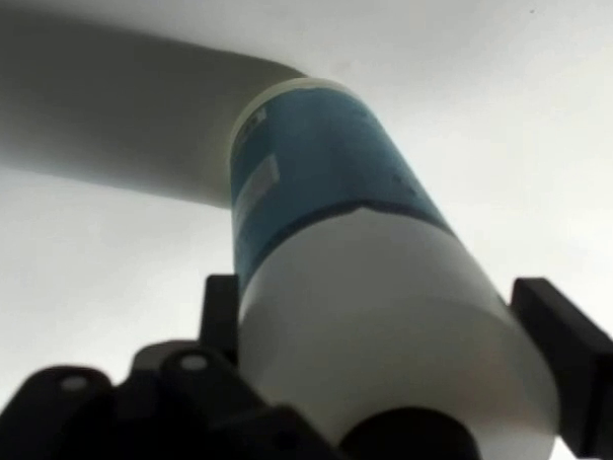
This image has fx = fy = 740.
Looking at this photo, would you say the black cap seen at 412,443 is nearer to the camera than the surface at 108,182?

yes

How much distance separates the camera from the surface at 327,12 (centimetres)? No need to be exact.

28 centimetres

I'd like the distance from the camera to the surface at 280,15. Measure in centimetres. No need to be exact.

28 centimetres

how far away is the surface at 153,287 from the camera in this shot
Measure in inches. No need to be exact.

12 inches

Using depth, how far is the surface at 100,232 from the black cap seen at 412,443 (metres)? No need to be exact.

0.20 metres

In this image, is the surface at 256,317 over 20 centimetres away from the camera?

no

